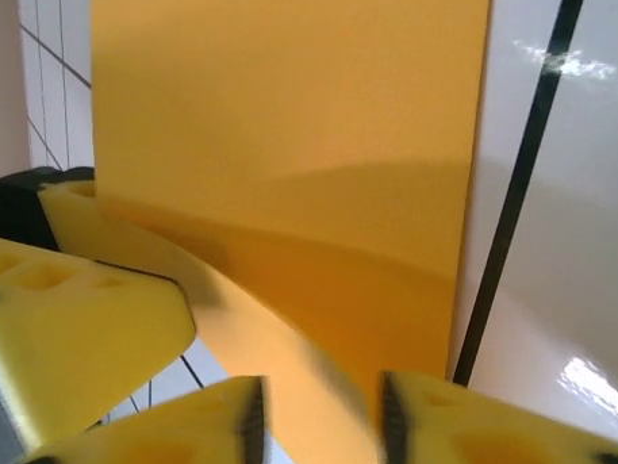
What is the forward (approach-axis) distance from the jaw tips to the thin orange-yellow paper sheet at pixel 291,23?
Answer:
2.4 in
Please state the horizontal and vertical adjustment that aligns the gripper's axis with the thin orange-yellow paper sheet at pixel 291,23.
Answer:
left by 0.3 in, up by 2.1 in
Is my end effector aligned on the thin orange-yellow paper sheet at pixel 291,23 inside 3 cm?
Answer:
no
